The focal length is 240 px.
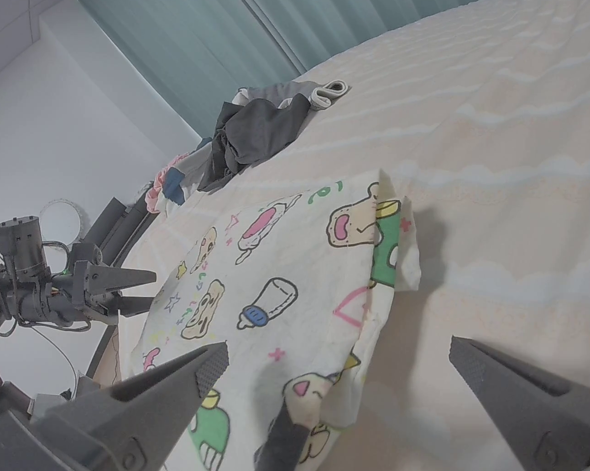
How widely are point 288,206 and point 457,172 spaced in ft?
0.402

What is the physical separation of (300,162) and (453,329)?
11.90 inches

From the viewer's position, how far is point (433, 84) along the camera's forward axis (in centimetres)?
24.4

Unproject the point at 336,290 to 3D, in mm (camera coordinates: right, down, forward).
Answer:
(19, 26, 108)

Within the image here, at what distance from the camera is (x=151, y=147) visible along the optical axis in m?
2.243

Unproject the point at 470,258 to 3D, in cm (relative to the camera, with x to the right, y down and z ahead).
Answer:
(9.0, 1.3, 10.2)

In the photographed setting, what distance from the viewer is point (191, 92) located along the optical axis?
197.4cm

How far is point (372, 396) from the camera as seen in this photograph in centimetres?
10.0

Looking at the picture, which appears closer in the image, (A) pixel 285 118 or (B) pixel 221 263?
(B) pixel 221 263

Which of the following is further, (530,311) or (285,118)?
(285,118)

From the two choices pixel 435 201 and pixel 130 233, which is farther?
pixel 130 233

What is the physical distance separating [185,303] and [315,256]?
4.72 inches

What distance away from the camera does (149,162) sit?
227.2cm

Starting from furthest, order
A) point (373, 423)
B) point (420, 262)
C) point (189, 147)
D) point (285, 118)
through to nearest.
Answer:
point (189, 147) > point (285, 118) > point (420, 262) > point (373, 423)

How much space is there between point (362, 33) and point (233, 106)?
102.2cm

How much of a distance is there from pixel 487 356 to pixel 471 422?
0.117ft

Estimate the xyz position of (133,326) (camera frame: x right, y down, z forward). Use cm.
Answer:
(-32.5, 17.9, 41.6)

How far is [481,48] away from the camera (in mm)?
223

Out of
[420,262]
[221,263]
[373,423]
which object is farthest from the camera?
[221,263]

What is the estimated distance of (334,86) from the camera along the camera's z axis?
47.5 cm

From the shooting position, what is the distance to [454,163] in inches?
5.77

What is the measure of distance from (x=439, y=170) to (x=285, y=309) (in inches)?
5.76

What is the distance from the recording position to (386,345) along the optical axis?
0.111 meters
